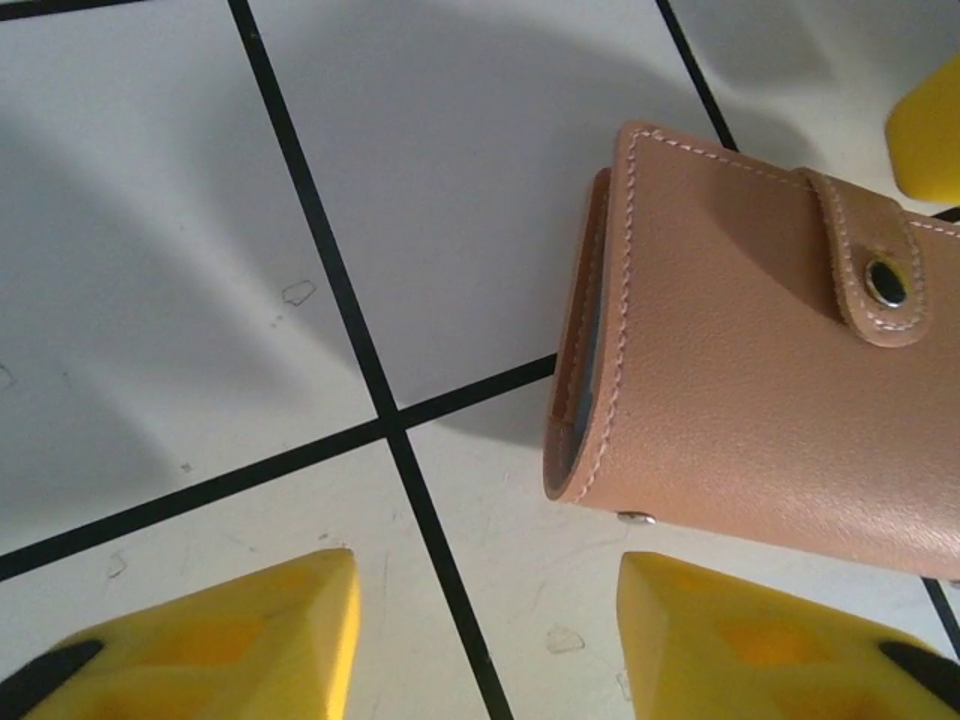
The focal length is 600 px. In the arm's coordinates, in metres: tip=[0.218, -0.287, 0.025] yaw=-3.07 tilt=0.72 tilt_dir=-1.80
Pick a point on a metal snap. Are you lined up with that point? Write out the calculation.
Metal snap: at (885, 285)
Where the gripper would land if it went straight down: (462, 567)
Gap right in the image ~ 0.074 m
Gap up in the image ~ 0.051 m
Image right, in the arm's axes = (cos(yaw), sin(yaw)) = (cos(-3.07), sin(-3.07)) = (-0.997, -0.072)
Image up, in the arm's axes = (-sin(yaw), cos(yaw)) = (0.072, -0.997)
Move = gap right * image right + gap up * image up = 0.074 * (-0.997, -0.072) + 0.051 * (0.072, -0.997) = (-0.070, -0.056) m
New position = tip + move = (0.218, -0.287) + (-0.070, -0.056) = (0.148, -0.343) m
Distance to move = sqrt((-0.070)**2 + (-0.056)**2) = 0.090 m
Lined up (within 0.02 m)? 0.090 >= 0.02, so no
